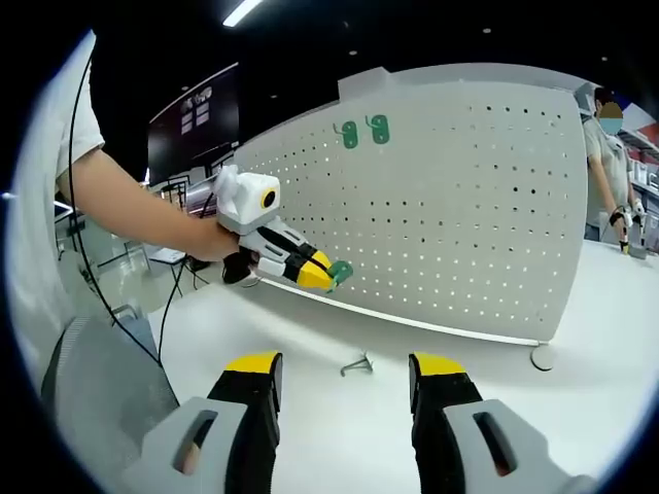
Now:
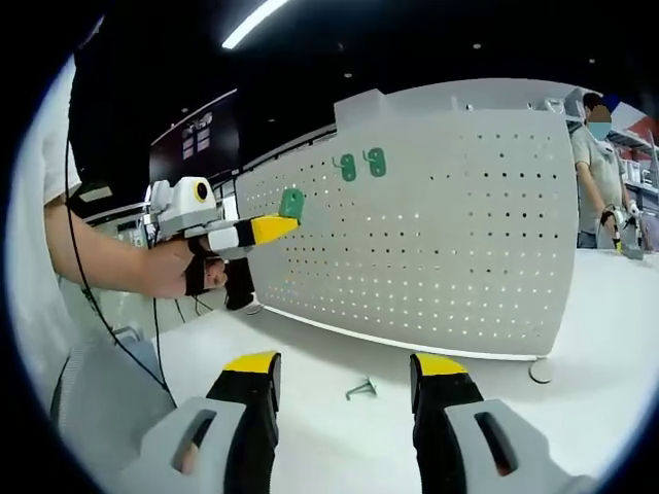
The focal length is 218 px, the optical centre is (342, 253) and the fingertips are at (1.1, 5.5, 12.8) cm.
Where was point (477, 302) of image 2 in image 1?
[480, 279]
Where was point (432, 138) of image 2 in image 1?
[438, 107]
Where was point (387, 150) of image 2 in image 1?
[391, 118]
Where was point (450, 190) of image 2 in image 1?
[455, 161]
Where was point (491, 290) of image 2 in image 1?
[495, 268]
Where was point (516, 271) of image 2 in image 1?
[522, 249]
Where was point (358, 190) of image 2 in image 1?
[360, 158]
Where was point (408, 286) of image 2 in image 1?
[408, 259]
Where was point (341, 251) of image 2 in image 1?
[340, 221]
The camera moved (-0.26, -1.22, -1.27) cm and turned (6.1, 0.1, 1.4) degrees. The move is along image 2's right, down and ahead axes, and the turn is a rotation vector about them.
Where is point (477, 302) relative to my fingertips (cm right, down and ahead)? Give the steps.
Same point in image 1: (480, 279)
Lens distortion: too large to triangulate
Estimated depth: about 26.8 cm
Right of the camera: about 19.6 cm
Down from the camera: about 7.1 cm
Offset = (right, down, depth) - fingertips = (19.6, 7.1, 26.8) - (1.1, 5.5, 12.8) = (18.5, 1.6, 14.0) cm
Between the fingers? no
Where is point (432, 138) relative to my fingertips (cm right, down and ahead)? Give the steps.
Same point in image 1: (438, 107)
Lens distortion: too large to triangulate
Estimated depth: about 24.7 cm
Right of the camera: about 12.3 cm
Down from the camera: about -15.5 cm
Offset = (right, down, depth) - fingertips = (12.3, -15.5, 24.7) - (1.1, 5.5, 12.8) = (11.2, -21.0, 11.9) cm
Between the fingers? no
